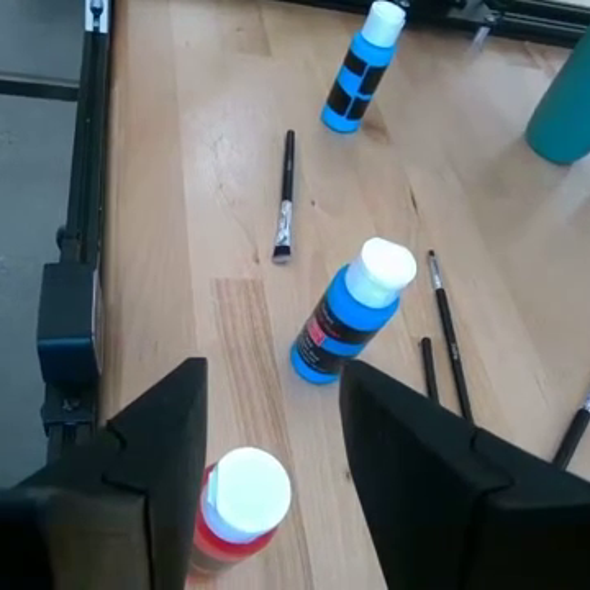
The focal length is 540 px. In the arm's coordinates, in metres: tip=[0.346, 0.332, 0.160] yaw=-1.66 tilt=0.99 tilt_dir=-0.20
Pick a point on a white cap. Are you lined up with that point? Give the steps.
White cap: pixel (249, 482)
Going straight down, the gripper lands at: (225, 483)
Offset right in the picture ~ 0.008 m
Offset up in the picture ~ 0.001 m
Picture right, in the arm's axes = (cos(yaw), sin(yaw)) = (cos(-1.66), sin(-1.66)) = (-0.089, -0.996)
Picture up, in the arm's axes = (-sin(yaw), cos(yaw)) = (0.996, -0.089)
Move = offset right * picture right + offset up * picture up = 0.008 * (-0.089, -0.996) + 0.001 * (0.996, -0.089) = (0.000, -0.008) m
Goal = tip + move = (0.346, 0.332) + (0.000, -0.008) = (0.346, 0.324) m
Length of the move = sqrt(0.000**2 + (-0.008)**2) = 0.008 m
Lined up (within 0.02 m)? 0.008 < 0.02, so yes
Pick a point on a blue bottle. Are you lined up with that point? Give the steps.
Blue bottle: pixel (354, 310)
Going straight down, the gripper lands at: (225, 483)
Offset right in the picture ~ 0.066 m
Offset up in the picture ~ 0.092 m
Picture right, in the arm's axes = (cos(yaw), sin(yaw)) = (cos(-1.66), sin(-1.66)) = (-0.089, -0.996)
Picture up, in the arm's axes = (-sin(yaw), cos(yaw)) = (0.996, -0.089)
Move = offset right * picture right + offset up * picture up = 0.066 * (-0.089, -0.996) + 0.092 * (0.996, -0.089) = (0.086, -0.074) m
Goal = tip + move = (0.346, 0.332) + (0.086, -0.074) = (0.432, 0.258) m
Length of the move = sqrt(0.086**2 + (-0.074)**2) = 0.113 m
Lined up (within 0.02 m)? 0.113 >= 0.02, so no
